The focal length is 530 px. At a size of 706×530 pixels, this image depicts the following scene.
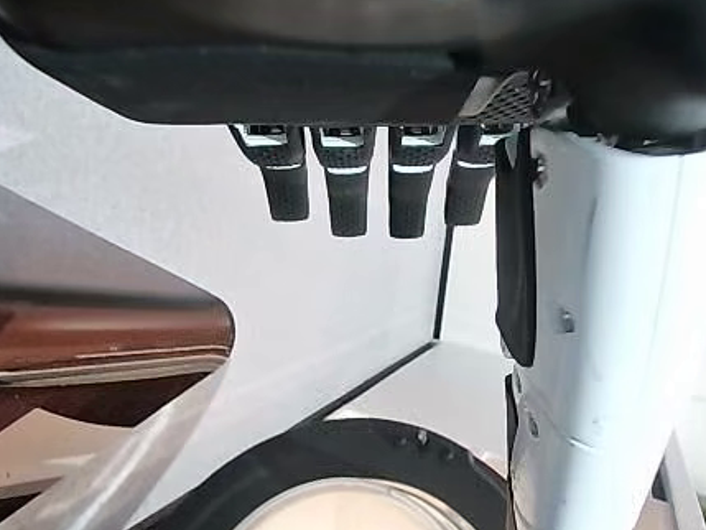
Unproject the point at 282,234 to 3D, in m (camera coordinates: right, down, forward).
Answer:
(-0.127, -0.055, 0.977)

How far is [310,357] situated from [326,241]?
253 mm

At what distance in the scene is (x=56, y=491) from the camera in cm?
66.9

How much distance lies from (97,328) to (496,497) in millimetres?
395

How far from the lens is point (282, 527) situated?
51.3 centimetres

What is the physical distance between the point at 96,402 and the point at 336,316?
35.52 inches

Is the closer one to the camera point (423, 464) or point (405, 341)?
point (423, 464)

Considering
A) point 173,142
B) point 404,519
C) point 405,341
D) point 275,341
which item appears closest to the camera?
point 404,519

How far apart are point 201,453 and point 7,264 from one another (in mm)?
693

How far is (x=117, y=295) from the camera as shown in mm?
298

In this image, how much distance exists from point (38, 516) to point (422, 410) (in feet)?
2.766

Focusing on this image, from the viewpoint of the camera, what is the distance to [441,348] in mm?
1752

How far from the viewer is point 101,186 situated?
65.1cm

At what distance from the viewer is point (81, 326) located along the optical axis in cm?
26.9

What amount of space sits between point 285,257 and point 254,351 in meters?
0.180

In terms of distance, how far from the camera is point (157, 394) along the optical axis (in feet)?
1.176

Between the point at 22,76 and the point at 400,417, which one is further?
the point at 400,417

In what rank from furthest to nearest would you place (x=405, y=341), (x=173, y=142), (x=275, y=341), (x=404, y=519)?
(x=405, y=341) > (x=275, y=341) > (x=173, y=142) > (x=404, y=519)

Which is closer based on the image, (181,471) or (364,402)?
(181,471)

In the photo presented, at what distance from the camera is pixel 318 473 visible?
0.549 metres

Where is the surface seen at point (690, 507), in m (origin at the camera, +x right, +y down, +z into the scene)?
(0.552, 0.397, 0.832)

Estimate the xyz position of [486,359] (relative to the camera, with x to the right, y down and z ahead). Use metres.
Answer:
(0.436, 0.308, 1.699)

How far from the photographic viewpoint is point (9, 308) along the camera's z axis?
0.239m
